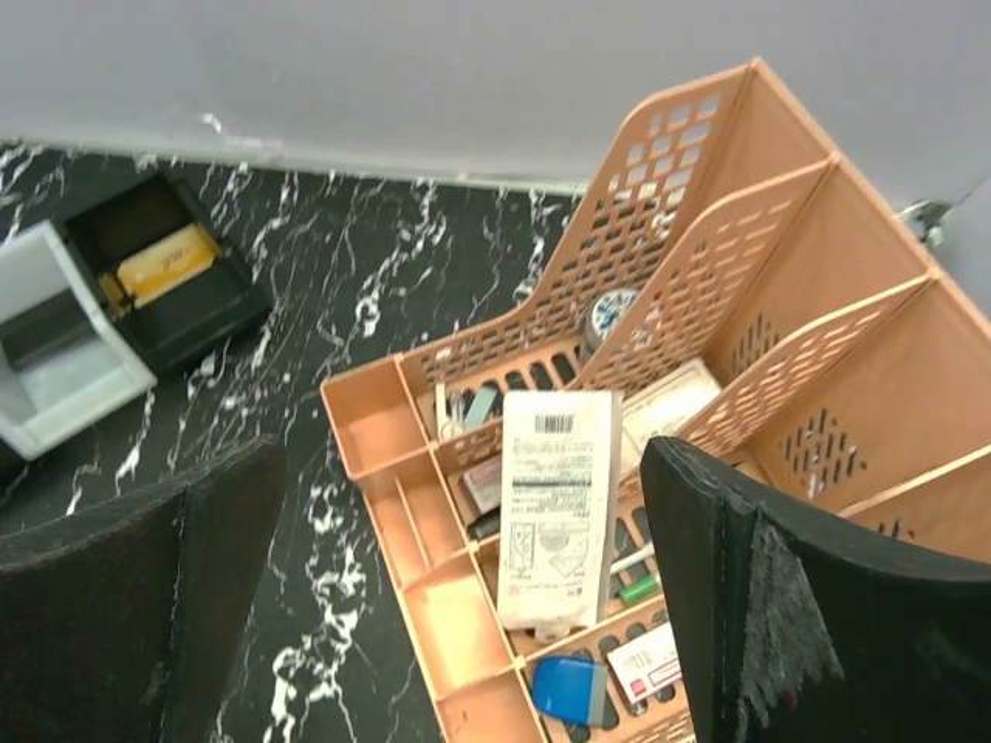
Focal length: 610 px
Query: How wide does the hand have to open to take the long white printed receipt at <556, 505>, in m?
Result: 0.080
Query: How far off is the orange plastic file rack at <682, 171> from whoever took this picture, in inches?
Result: 16.2
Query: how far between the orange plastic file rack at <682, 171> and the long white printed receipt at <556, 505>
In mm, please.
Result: 244
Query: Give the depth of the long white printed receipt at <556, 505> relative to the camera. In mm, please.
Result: 420
